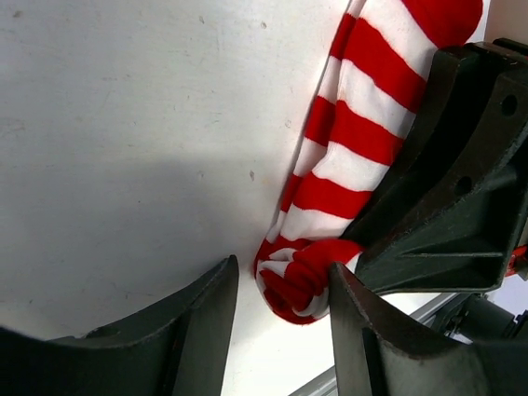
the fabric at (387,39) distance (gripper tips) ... 10 centimeters.
